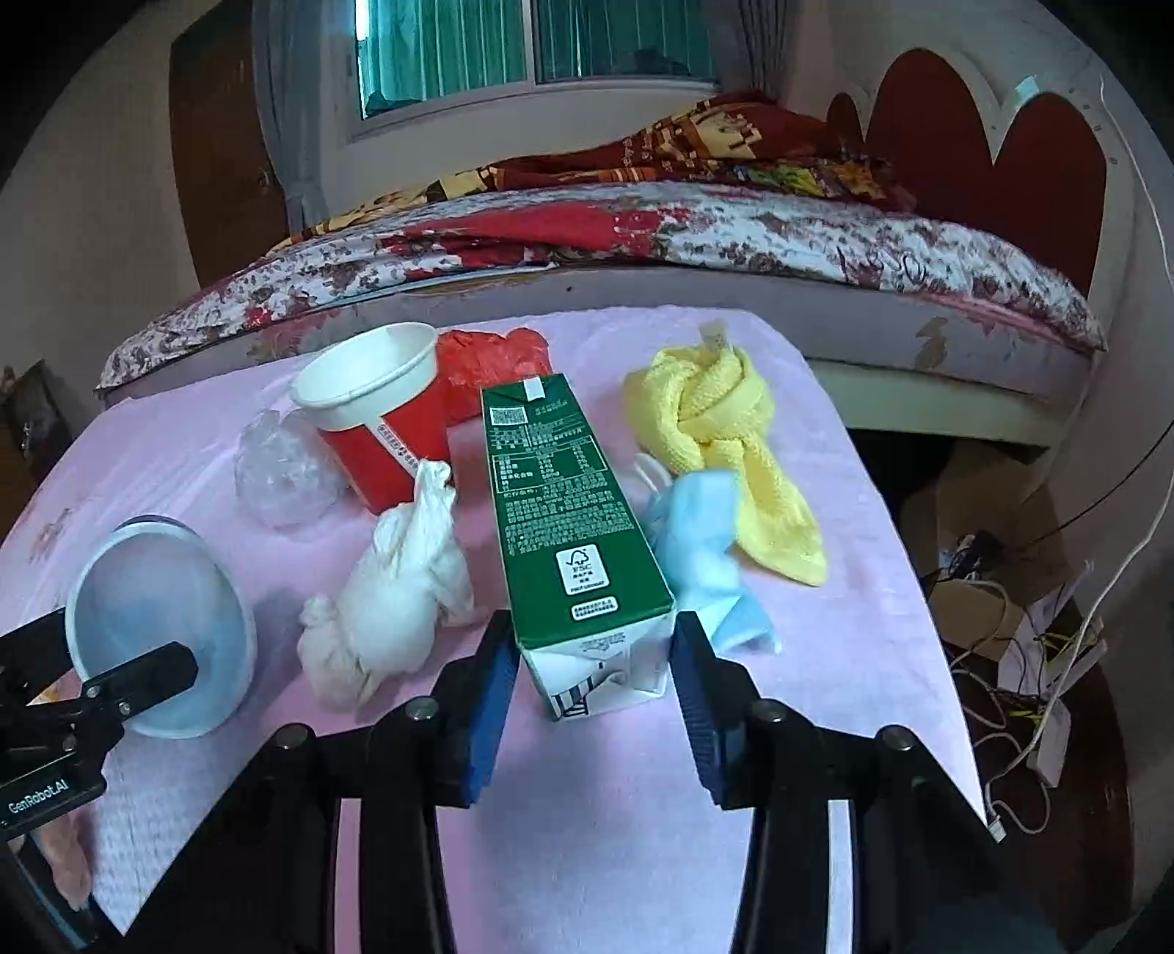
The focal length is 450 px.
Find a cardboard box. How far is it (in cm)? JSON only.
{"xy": [588, 594], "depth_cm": 10.6}
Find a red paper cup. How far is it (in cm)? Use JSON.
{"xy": [373, 398], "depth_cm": 15.4}
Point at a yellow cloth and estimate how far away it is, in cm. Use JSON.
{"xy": [698, 409], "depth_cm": 18.2}
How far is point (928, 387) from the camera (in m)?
0.475
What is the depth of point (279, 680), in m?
0.146
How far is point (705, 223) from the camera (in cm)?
40.2
